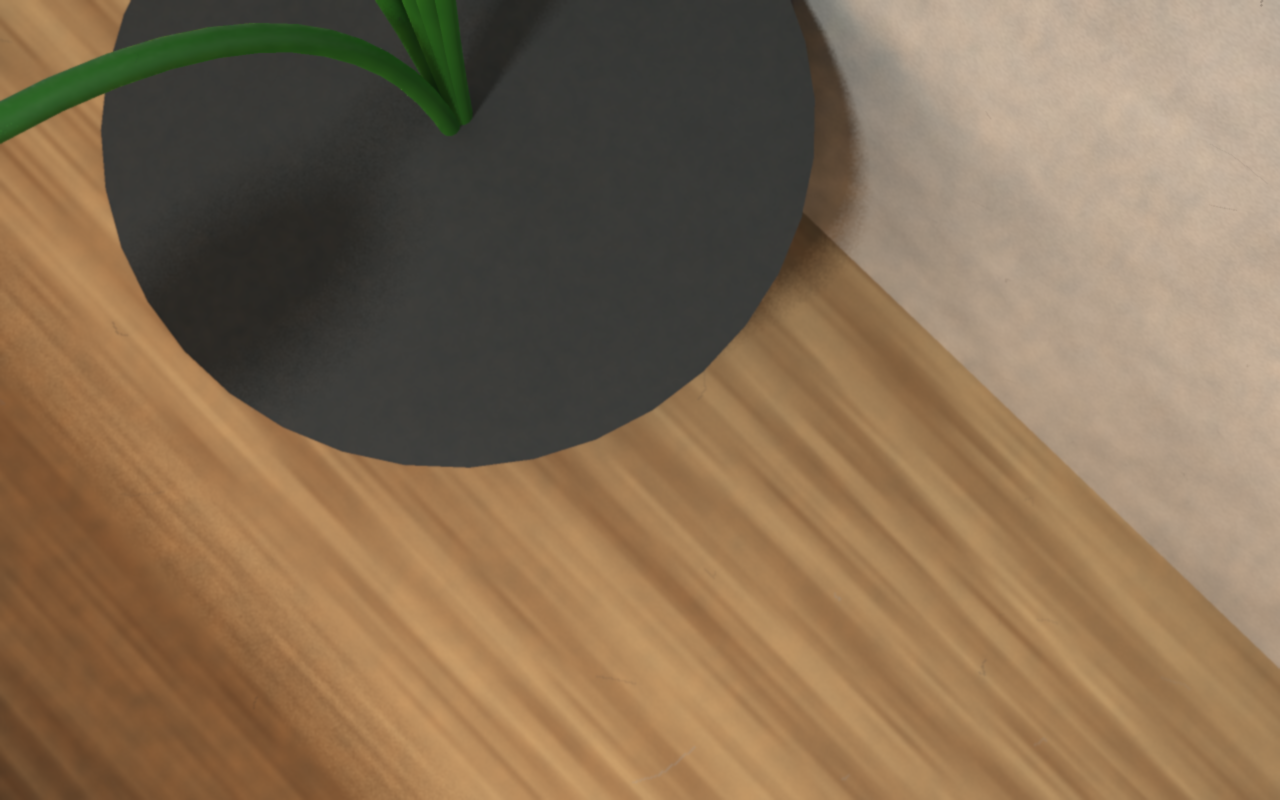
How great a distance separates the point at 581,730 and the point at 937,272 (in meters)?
0.144

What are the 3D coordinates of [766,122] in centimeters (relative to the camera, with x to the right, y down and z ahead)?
(2.4, -5.3, 30.3)

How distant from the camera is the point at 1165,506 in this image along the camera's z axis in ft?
1.252

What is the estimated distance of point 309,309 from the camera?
0.969 ft

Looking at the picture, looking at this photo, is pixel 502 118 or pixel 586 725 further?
pixel 586 725

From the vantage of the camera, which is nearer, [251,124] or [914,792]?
[251,124]

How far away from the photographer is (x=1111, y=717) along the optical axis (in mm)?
403

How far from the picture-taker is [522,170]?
0.301 m

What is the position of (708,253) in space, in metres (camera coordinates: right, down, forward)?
(0.013, -0.027, 0.298)

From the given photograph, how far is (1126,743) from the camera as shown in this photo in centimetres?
40.2

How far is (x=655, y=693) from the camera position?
403 mm

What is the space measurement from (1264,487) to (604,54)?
0.161m

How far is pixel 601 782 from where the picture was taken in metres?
0.399

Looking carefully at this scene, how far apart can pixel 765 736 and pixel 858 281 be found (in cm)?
12.1

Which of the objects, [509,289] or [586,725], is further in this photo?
[586,725]

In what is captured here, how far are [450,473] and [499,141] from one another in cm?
13.2

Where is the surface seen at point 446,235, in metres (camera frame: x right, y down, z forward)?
(-0.036, -0.031, 0.298)

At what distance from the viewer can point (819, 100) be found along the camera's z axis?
1.174ft

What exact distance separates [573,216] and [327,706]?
0.543ft

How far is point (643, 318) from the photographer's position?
0.970ft
